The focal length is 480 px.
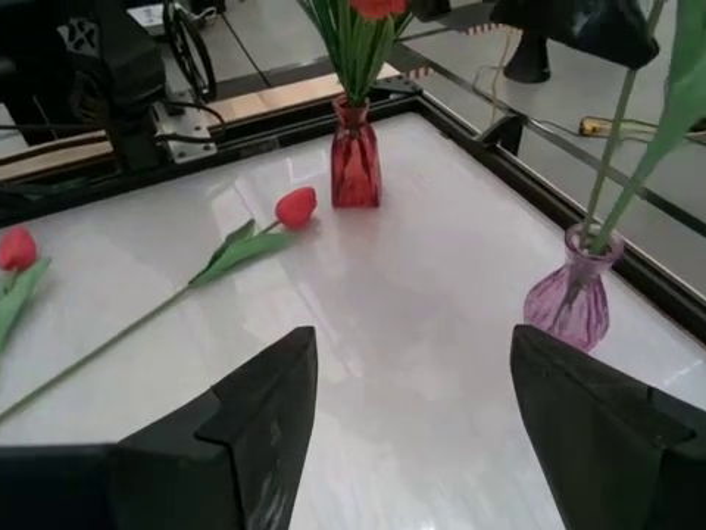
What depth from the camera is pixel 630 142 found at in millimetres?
2114

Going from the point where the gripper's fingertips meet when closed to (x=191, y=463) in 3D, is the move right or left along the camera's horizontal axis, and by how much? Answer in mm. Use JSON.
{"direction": "left", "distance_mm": 31}

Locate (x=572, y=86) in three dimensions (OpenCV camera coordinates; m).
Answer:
(1.211, -0.983, 2.559)

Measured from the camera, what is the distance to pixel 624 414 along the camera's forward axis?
6.5 centimetres

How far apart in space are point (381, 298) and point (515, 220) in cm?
17.7

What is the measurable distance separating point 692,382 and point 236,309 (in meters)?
0.37

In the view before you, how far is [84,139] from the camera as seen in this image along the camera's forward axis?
24.72 inches

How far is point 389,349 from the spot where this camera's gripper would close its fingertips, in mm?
283

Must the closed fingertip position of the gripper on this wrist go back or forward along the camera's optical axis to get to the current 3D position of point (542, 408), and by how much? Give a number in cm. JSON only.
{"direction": "back", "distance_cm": 2.0}

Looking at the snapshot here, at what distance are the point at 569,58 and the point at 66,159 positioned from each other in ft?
9.87

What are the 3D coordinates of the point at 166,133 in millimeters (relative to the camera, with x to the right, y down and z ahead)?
(-224, -159, 581)

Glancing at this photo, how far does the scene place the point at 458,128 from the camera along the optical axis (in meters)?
0.60

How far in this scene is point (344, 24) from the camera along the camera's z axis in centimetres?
39.1

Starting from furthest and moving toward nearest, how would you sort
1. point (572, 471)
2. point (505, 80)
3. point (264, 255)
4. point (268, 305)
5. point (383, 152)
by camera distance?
point (505, 80)
point (383, 152)
point (264, 255)
point (268, 305)
point (572, 471)

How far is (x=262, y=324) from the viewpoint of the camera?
0.41m

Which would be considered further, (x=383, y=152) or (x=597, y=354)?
(x=383, y=152)

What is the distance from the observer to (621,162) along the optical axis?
2.00 meters

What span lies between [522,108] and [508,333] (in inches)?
90.77

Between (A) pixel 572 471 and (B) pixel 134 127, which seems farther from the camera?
(B) pixel 134 127

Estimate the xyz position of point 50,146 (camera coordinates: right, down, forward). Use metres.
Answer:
(-0.392, -0.154, 0.627)

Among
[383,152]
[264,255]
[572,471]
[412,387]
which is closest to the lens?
[572,471]

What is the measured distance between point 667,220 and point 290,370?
79.84 inches

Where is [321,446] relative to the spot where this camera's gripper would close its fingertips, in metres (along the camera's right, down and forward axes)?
(-0.037, 0.108, 0.223)

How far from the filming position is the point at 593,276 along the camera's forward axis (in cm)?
31.2

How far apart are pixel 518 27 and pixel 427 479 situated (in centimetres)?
27.7

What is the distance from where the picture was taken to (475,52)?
293.8cm

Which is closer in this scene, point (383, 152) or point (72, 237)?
point (72, 237)
